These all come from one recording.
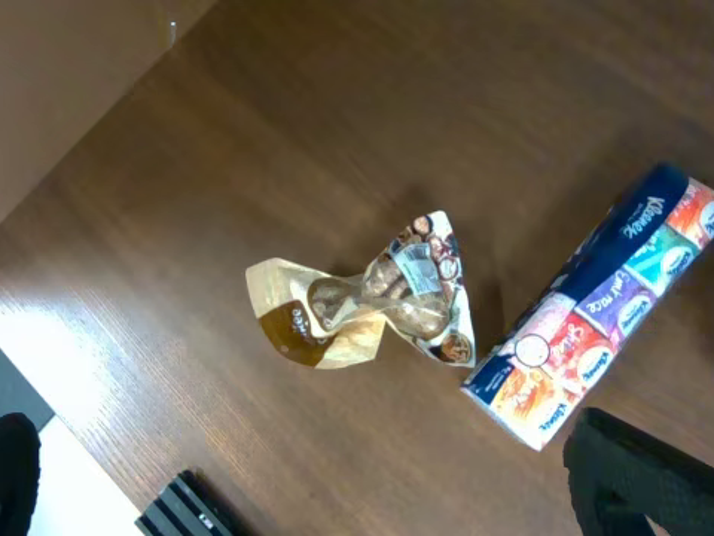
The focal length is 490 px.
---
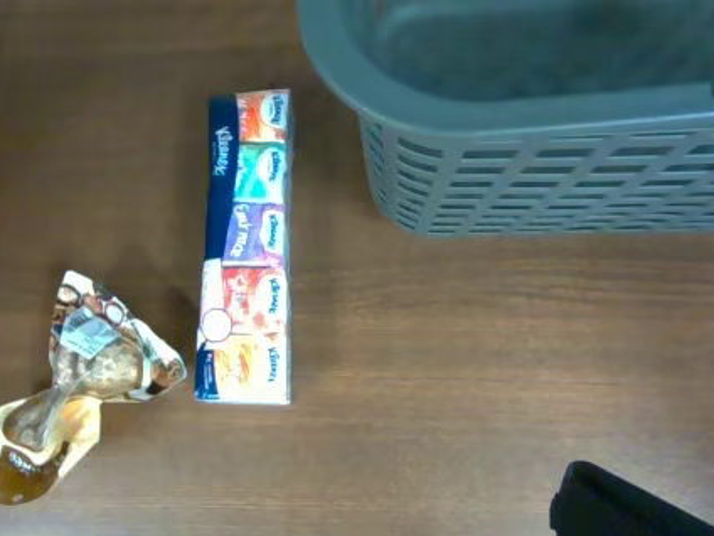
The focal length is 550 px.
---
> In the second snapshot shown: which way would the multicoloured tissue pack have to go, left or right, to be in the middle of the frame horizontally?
right
